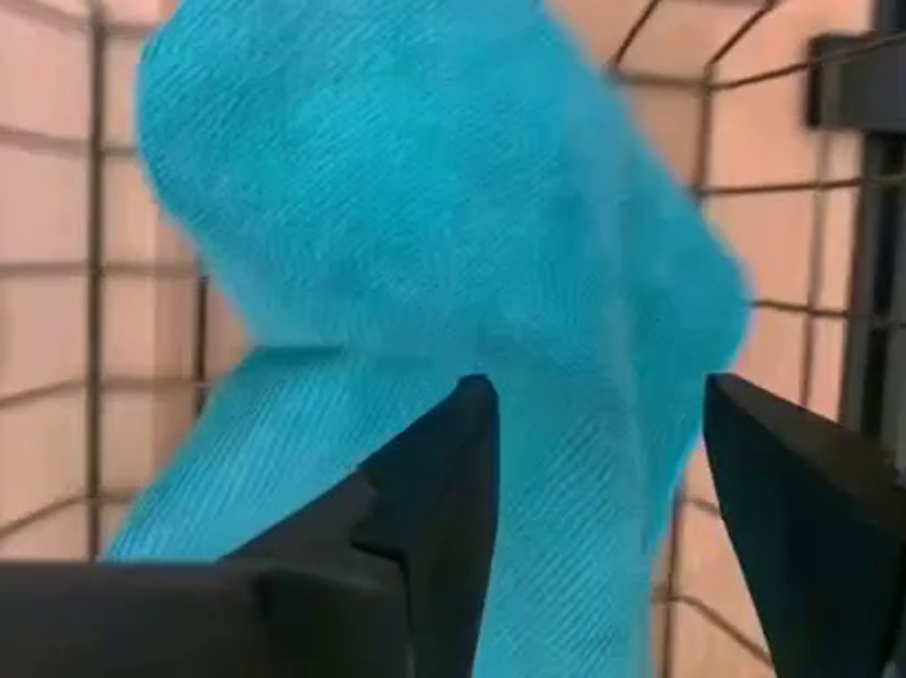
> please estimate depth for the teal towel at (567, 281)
0.142 meters.
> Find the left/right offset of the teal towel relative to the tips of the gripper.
0.003 meters to the left.
